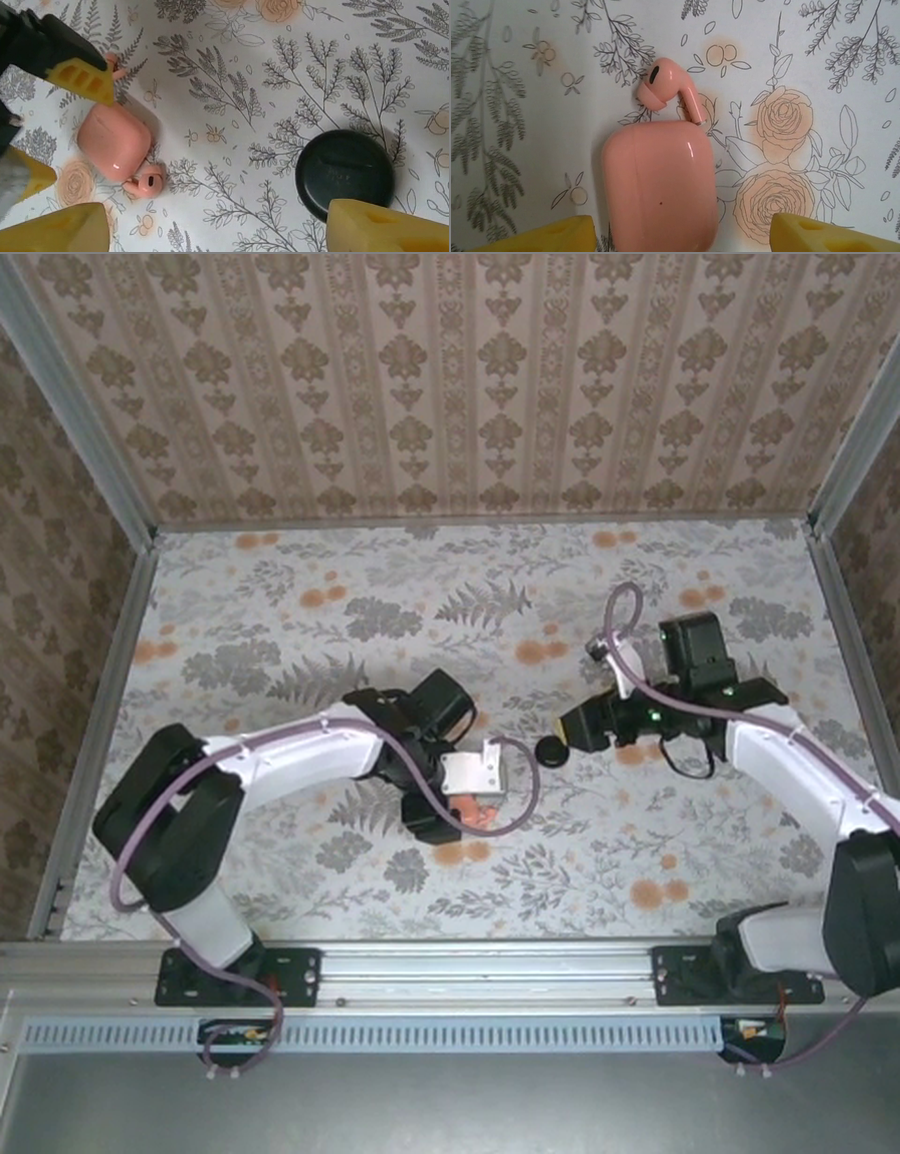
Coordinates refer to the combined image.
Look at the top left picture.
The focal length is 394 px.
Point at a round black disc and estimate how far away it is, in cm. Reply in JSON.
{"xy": [346, 175], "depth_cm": 19.1}
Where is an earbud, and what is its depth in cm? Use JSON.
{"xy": [146, 180], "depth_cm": 25.4}
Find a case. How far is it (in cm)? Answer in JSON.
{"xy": [112, 139], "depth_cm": 26.9}
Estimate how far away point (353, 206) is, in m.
0.08
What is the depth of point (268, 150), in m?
0.23
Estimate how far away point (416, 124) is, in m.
0.20
